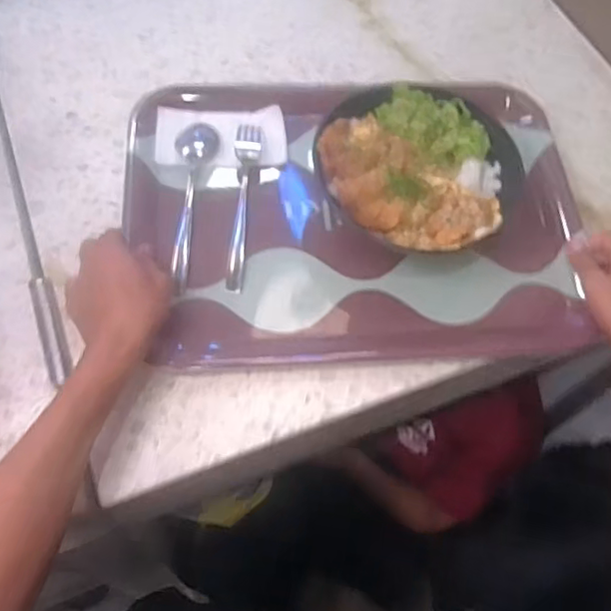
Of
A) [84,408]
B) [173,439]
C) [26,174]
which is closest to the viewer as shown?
[84,408]

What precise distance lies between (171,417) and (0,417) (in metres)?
0.135

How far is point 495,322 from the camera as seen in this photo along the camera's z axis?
59.9 centimetres

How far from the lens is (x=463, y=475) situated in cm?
105.6

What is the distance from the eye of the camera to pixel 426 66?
73.7 centimetres

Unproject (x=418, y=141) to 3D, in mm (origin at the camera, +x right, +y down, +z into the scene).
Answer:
(105, -152, 567)

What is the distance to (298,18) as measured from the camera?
0.765 metres

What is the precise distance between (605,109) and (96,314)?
61.0 cm

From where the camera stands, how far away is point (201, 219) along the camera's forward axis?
1.917 feet

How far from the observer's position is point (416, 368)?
0.541 metres

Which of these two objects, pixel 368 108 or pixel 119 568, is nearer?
pixel 368 108

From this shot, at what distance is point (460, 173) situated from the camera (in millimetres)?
562

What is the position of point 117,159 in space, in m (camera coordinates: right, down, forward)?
(-0.195, -0.152, 0.636)

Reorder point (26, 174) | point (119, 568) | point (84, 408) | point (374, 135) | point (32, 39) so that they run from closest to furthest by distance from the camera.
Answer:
point (84, 408), point (374, 135), point (26, 174), point (32, 39), point (119, 568)

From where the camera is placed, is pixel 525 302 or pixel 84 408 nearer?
pixel 84 408

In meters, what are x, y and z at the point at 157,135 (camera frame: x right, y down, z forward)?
(-0.151, -0.173, 0.623)

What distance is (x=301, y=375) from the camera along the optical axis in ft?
1.738

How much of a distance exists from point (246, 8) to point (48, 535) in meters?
0.647

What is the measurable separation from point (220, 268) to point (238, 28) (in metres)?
0.353

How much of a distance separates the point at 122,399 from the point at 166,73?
39.7 centimetres

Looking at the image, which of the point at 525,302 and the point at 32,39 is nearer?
the point at 525,302

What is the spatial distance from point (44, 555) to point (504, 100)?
0.592 meters

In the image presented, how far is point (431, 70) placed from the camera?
73.5cm
